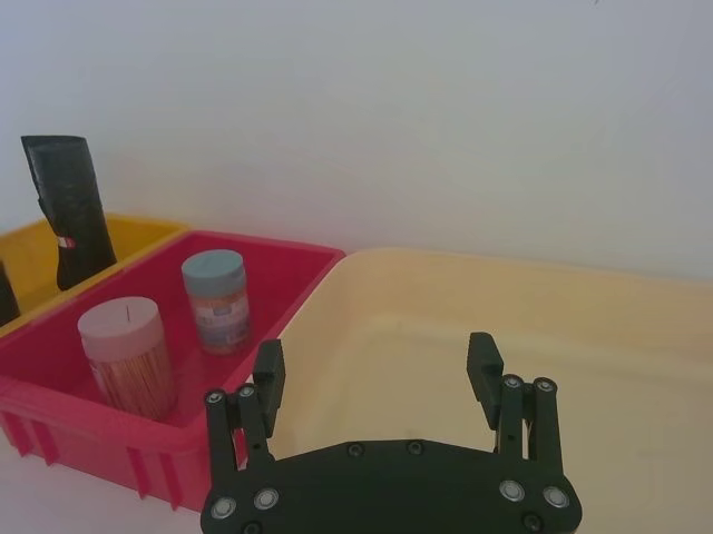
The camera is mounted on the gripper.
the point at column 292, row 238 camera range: 48 cm.
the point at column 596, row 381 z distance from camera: 34 cm.
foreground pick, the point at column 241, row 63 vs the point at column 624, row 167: The point at column 624, row 167.
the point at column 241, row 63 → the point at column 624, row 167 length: 34 cm.
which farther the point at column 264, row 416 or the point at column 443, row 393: The point at column 443, row 393.
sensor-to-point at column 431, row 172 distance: 39 cm.
